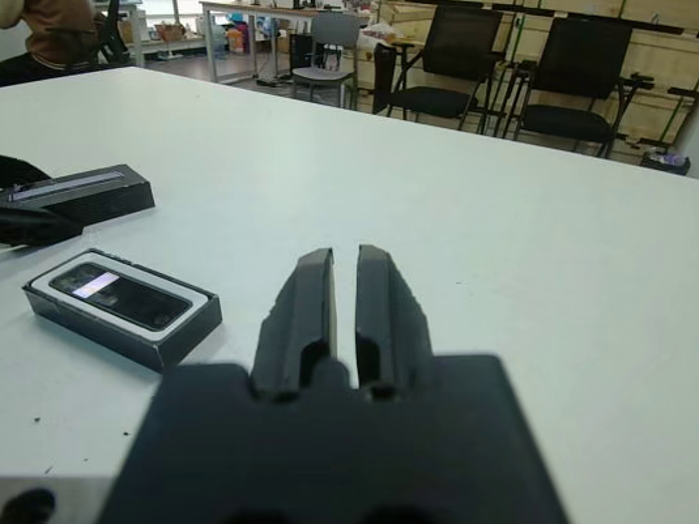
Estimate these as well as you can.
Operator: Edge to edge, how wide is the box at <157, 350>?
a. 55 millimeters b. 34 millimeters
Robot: a
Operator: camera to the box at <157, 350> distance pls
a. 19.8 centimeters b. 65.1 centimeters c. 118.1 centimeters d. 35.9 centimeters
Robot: a
